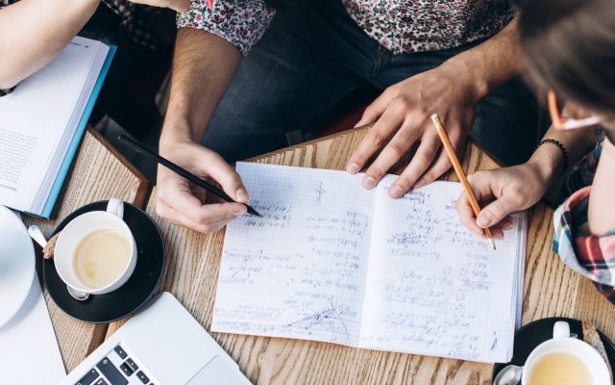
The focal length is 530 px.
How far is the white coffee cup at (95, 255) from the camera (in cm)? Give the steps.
Edges: (81, 213), (107, 293)
True size ≈ 12.5 cm
Apparent size = √((107 - 81)² + (293 - 213)²) = 84 px
Depth = focal length · true size / apparent size = 530 · 12.5 / 84 = 78.9 cm
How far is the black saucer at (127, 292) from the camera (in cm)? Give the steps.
Edges: (42, 261), (164, 261)
True size ≈ 18.7 cm
Apparent size = 164 - 42 = 122 px
Depth = focal length · true size / apparent size = 530 · 18.7 / 122 = 81.2 cm
